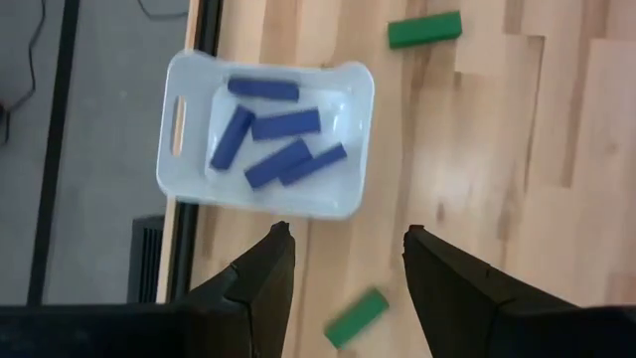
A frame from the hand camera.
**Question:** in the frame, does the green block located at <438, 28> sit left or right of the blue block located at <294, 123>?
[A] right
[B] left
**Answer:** [A] right

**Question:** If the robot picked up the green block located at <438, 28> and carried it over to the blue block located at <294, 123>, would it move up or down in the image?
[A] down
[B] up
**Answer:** [A] down

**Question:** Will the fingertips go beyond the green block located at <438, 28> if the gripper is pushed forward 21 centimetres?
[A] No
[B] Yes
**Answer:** [A] No

